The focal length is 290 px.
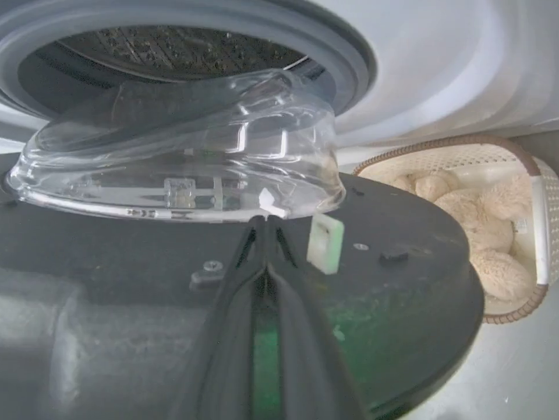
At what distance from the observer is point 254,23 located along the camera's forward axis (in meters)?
0.134

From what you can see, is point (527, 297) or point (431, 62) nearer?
point (431, 62)

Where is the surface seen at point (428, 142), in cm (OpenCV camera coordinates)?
(20.2, -9.3, 39.9)

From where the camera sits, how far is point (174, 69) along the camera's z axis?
0.386 meters

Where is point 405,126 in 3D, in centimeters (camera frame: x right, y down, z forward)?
(14.0, -9.3, 32.6)

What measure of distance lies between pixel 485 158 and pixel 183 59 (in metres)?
0.430

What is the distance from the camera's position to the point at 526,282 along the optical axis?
38.1 centimetres

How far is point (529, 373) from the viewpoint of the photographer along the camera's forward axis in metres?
0.449

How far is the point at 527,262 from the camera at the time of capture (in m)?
0.396

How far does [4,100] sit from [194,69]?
9.54 inches

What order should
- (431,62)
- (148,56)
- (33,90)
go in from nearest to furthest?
(431,62)
(33,90)
(148,56)

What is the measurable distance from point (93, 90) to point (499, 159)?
1.653 feet

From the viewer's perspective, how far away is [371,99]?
9.85 inches

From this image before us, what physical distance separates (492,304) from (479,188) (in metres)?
0.176

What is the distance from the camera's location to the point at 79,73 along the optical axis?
29.0 cm

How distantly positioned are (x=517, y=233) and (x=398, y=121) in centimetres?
25.7

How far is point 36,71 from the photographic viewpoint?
0.223m

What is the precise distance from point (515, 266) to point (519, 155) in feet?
0.510

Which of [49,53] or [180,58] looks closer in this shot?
[49,53]

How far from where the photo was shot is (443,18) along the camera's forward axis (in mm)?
136

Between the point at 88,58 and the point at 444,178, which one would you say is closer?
the point at 88,58

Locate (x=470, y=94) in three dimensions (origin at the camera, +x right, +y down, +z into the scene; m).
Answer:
(0.148, -0.089, 0.227)

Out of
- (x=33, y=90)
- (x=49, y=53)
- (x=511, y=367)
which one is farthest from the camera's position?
(x=511, y=367)
